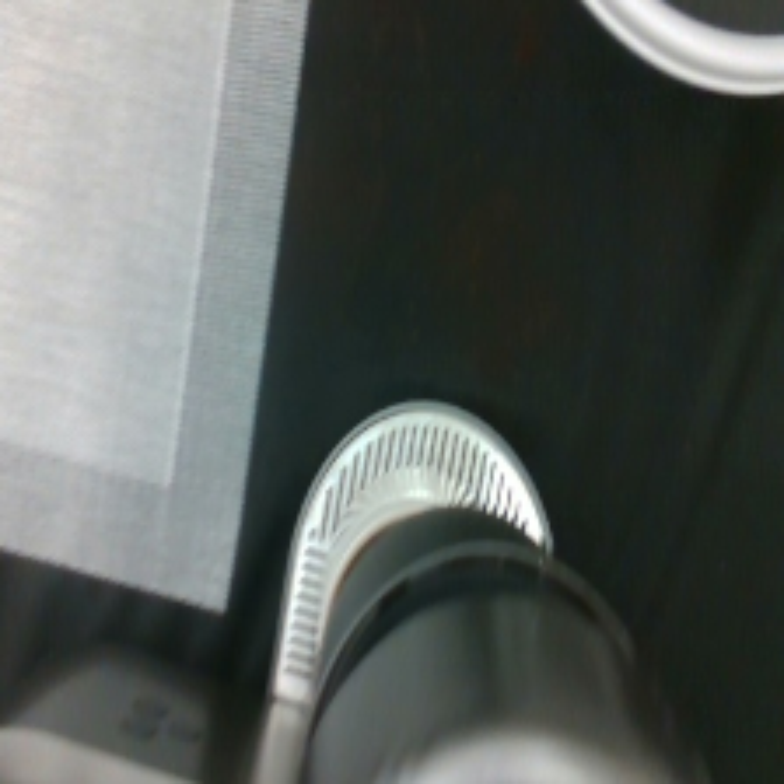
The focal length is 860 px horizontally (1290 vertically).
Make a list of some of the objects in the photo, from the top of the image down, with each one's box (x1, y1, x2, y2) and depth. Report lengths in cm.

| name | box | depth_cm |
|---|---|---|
| gray placemat | [0, 0, 308, 609] | 48.7 |
| white plate | [584, 0, 784, 94] | 47.8 |

